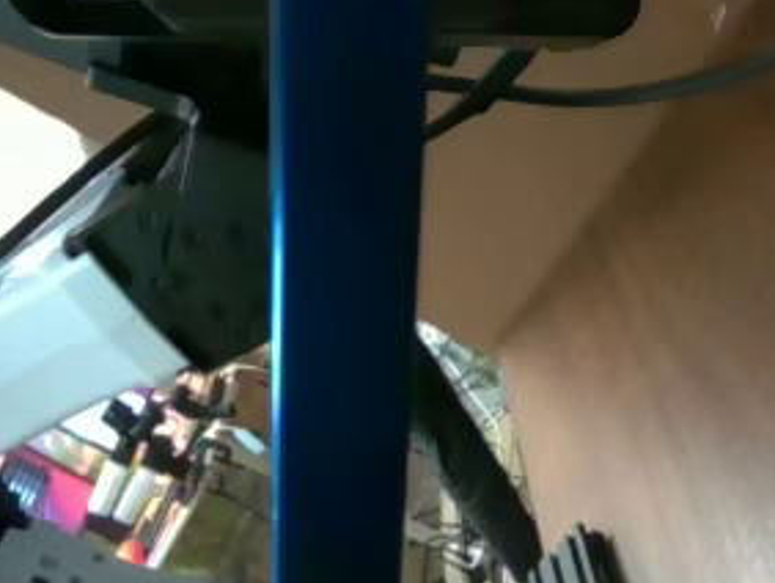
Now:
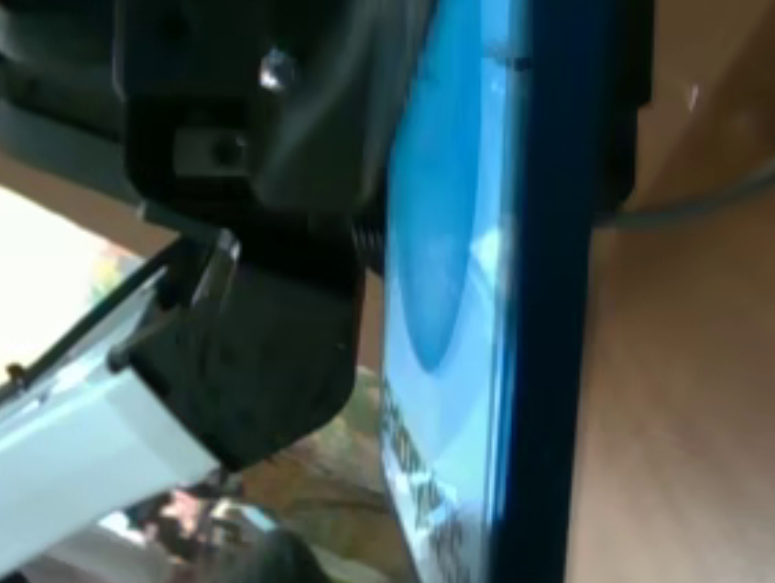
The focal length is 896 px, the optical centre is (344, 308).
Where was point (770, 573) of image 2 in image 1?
[771, 508]
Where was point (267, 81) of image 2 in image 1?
moved
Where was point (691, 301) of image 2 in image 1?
[704, 230]
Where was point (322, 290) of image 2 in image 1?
moved
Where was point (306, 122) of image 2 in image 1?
moved
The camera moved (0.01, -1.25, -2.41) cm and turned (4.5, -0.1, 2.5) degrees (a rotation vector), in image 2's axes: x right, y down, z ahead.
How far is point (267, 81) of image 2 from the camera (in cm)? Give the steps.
In image 1: it moved, so can't triangulate
Estimated depth ≈ 14.4 cm
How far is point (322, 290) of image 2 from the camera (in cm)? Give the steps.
In image 1: it moved, so can't triangulate
Estimated depth ≈ 25.8 cm
